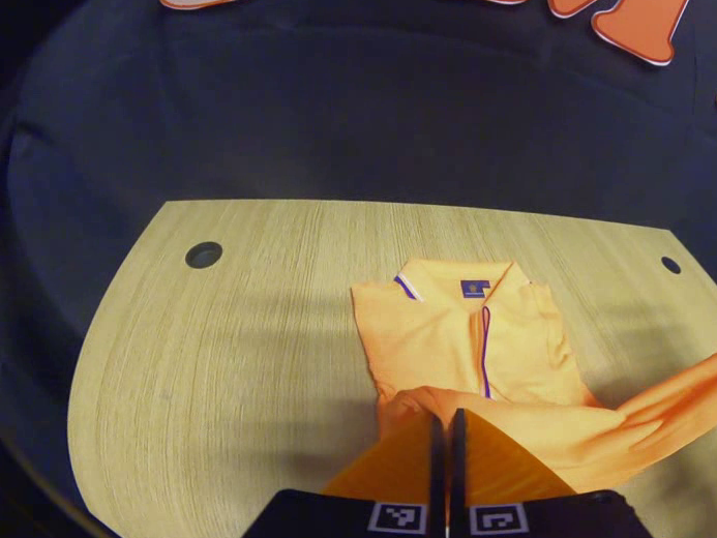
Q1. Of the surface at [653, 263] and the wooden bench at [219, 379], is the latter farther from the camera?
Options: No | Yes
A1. No

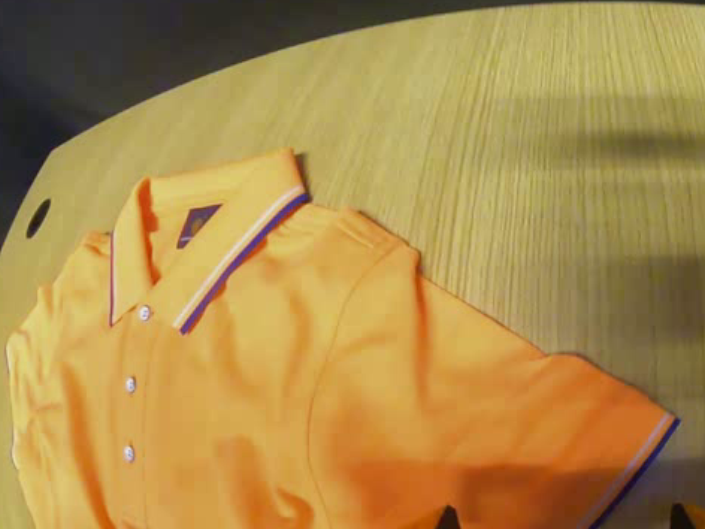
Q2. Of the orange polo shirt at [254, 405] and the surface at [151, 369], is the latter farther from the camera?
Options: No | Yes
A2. Yes

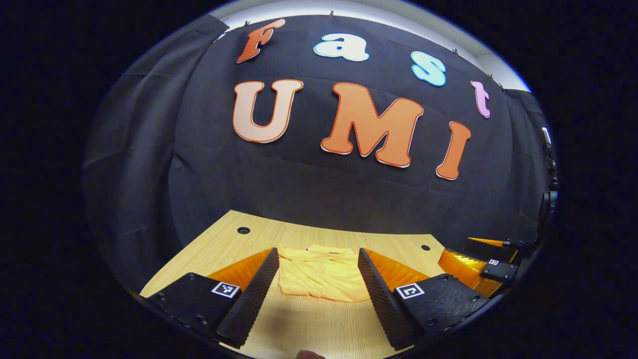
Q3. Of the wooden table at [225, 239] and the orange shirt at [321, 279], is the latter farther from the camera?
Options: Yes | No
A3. No

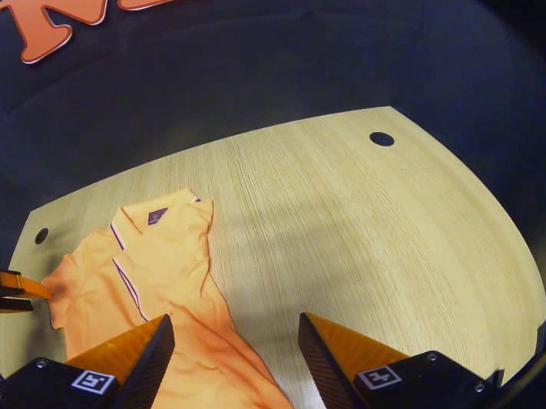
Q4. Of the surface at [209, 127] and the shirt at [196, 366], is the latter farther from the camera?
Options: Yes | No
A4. No

